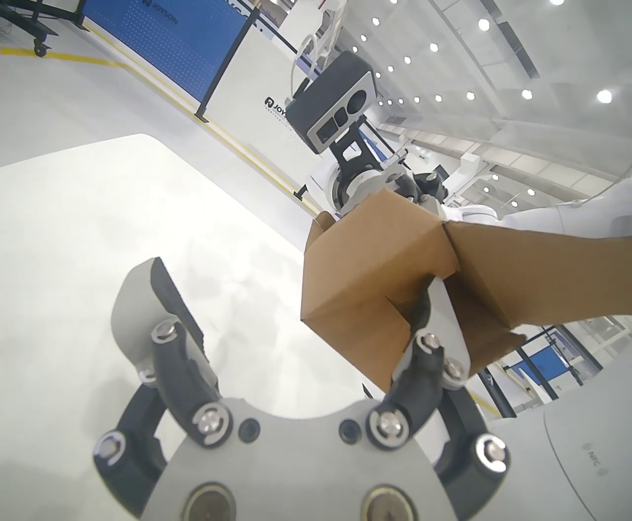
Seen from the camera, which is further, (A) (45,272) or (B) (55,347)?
(A) (45,272)

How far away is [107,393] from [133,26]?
11.613ft

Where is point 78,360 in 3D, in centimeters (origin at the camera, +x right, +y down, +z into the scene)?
(-18.4, 7.9, 18.3)

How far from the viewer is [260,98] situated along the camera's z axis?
251.7 centimetres

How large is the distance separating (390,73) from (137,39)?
523.7 centimetres

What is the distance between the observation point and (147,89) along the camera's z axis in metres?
2.200

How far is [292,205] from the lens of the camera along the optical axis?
9.355 feet

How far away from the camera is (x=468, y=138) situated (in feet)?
16.681

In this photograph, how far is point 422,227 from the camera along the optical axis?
10.2 cm

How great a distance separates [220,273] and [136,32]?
11.049 ft

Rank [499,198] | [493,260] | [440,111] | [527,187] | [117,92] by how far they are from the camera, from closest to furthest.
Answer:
[493,260] → [117,92] → [527,187] → [499,198] → [440,111]

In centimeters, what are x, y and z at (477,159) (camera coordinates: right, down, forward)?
(370.0, -221.3, 478.4)

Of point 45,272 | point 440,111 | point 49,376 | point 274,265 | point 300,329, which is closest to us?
point 49,376

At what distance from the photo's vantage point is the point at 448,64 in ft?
13.773

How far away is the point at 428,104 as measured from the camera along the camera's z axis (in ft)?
17.708

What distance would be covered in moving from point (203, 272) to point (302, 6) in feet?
15.267

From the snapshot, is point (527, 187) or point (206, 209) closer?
point (206, 209)

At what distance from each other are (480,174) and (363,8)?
4255mm

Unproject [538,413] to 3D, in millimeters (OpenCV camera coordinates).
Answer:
(370, 233, 335)

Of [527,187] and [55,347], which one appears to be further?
[527,187]

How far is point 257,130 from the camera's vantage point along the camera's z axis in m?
2.713

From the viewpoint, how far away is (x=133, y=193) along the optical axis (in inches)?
13.60

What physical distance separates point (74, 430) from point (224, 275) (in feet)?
0.807
